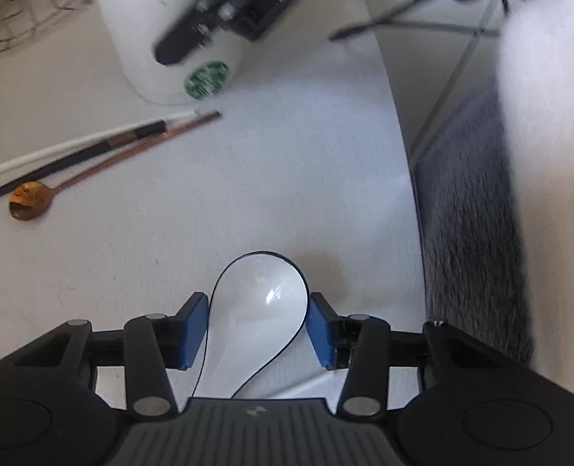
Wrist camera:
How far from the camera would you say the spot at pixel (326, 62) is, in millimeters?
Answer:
252mm.
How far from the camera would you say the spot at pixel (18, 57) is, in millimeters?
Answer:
243mm.
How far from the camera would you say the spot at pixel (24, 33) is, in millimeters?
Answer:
256mm.
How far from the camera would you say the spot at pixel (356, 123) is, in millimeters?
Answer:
231mm.
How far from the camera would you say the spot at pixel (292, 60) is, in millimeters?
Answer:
250mm.
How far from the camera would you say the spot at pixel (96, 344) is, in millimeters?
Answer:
84mm.
